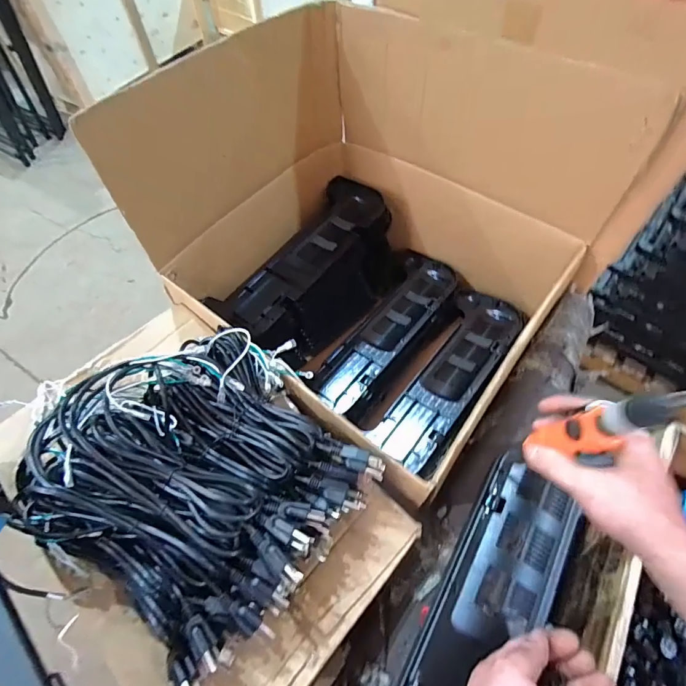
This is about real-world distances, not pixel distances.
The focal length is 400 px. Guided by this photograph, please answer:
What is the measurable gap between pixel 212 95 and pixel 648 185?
27.42 inches

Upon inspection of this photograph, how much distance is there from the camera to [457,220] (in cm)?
90.9

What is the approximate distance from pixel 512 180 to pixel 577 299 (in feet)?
0.857

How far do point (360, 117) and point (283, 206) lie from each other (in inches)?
9.58

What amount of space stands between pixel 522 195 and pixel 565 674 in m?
0.737

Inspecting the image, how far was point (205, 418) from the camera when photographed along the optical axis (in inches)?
21.81

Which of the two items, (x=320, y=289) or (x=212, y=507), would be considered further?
(x=320, y=289)

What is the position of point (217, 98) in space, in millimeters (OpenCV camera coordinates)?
(-203, -397, 653)

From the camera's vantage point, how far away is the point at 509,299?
0.922 m

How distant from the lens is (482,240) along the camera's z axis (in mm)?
899

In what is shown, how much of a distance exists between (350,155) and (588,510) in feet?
2.682

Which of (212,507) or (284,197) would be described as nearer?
(212,507)

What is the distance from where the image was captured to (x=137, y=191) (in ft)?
1.972

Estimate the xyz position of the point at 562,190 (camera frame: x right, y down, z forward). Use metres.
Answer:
(0.393, -0.273, 0.719)

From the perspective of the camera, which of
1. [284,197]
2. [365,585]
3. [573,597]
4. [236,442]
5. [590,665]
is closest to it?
[590,665]

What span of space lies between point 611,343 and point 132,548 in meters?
1.800

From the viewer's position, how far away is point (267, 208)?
85.9 centimetres

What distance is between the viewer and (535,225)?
31.38 inches

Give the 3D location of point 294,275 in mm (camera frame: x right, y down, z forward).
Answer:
(-100, -138, 826)

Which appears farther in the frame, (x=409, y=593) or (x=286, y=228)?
(x=286, y=228)

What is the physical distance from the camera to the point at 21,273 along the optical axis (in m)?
2.012

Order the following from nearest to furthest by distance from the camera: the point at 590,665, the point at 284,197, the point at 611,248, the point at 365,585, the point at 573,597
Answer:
the point at 590,665
the point at 365,585
the point at 573,597
the point at 611,248
the point at 284,197

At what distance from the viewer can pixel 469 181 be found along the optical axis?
0.839m
